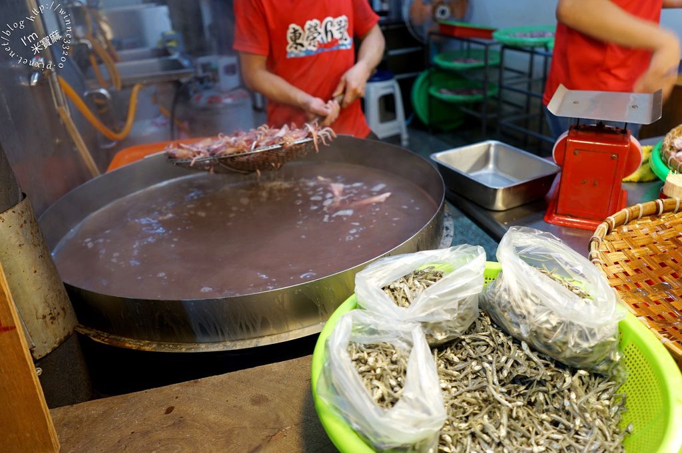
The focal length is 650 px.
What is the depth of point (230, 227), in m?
1.646
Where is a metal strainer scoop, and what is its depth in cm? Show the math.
Pixel: (250, 148)
Edge pixels: (170, 161), (335, 136)
Size in pixels = √((335 − 170)² + (161 − 136)²) = 167 px
Actual size ≈ 44.4 cm
Depth = focal length × actual size / size in pixels = 650 × 44.4 / 167 = 172.8 cm
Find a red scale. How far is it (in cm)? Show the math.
Pixel: (595, 154)
Edge pixels: (573, 227), (616, 93)
Size in pixels = √((616 − 573)² + (227 − 93)²) = 141 px
Actual size ≈ 29.9 cm
Depth = focal length × actual size / size in pixels = 650 × 29.9 / 141 = 137.8 cm
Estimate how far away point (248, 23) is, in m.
1.997
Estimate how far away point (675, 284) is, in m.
1.188
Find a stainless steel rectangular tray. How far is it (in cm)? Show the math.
Pixel: (495, 174)
Edge pixels: (431, 158), (551, 182)
Size in pixels = √((551 − 431)² + (182 − 158)²) = 122 px
Actual size ≈ 31.2 cm
Depth = focal length × actual size / size in pixels = 650 × 31.2 / 122 = 166.2 cm
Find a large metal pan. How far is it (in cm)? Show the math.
Pixel: (228, 310)
Edge pixels: (72, 300), (441, 218)
Size in pixels = √((441 − 72)² + (300 − 218)²) = 378 px
Actual size ≈ 74.4 cm
Depth = focal length × actual size / size in pixels = 650 × 74.4 / 378 = 127.9 cm
